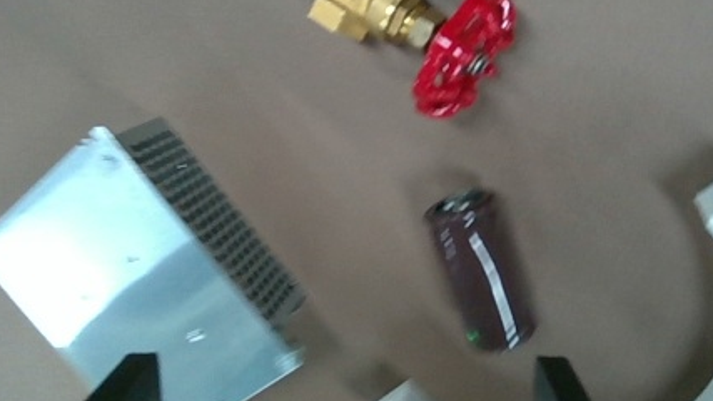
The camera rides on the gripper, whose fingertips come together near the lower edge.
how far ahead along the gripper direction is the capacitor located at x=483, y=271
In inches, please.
It's 3.9in.
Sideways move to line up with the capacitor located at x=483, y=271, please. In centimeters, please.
Estimate: 4.9cm to the right.
